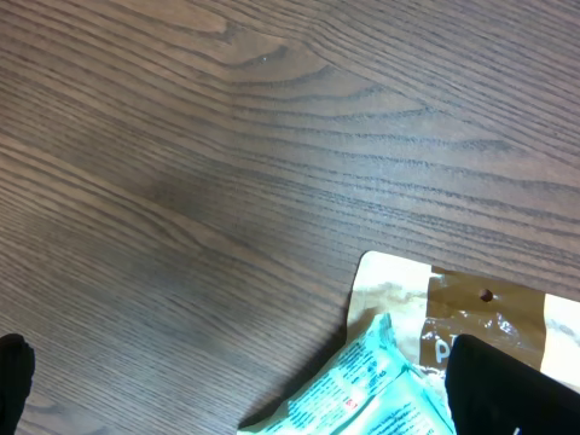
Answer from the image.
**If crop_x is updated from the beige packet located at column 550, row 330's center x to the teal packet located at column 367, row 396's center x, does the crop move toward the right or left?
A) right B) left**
B

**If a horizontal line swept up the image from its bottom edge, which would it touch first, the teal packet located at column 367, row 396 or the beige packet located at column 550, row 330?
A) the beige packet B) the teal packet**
B

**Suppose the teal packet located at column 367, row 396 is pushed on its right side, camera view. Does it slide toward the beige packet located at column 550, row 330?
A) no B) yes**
A

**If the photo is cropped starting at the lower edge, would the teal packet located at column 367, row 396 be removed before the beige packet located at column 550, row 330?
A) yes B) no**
A

